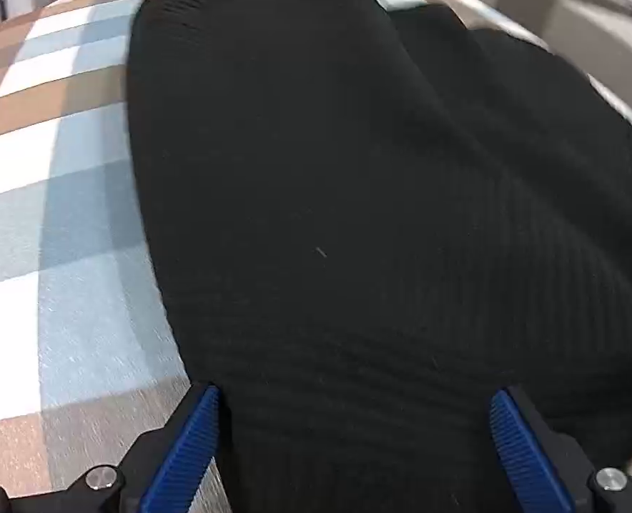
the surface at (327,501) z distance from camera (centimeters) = 12
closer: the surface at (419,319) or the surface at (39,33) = surface at (419,319)
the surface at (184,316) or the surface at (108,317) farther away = surface at (108,317)
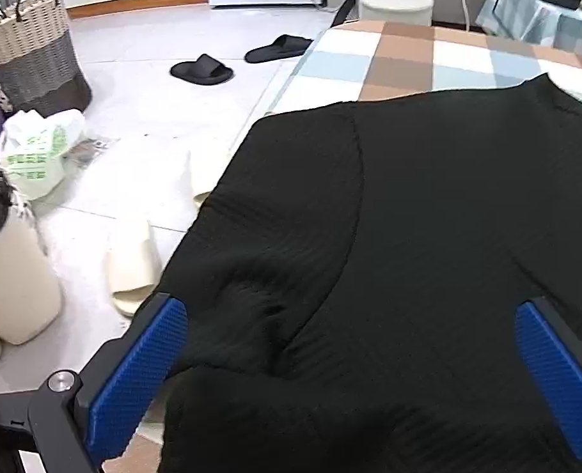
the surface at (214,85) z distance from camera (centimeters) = 153
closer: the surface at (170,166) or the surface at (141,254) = surface at (141,254)
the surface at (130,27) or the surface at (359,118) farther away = surface at (130,27)
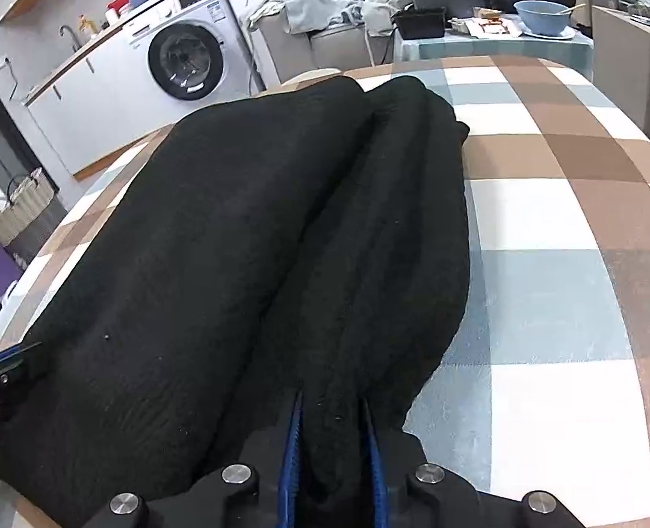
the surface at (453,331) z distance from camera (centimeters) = 13
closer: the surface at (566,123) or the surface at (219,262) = surface at (219,262)
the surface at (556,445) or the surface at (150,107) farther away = surface at (150,107)
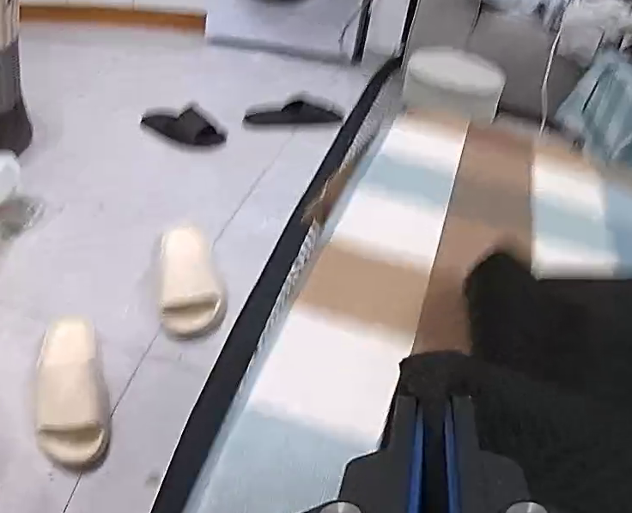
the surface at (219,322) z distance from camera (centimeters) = 104
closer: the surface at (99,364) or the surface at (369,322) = surface at (369,322)
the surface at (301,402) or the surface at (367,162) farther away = surface at (367,162)
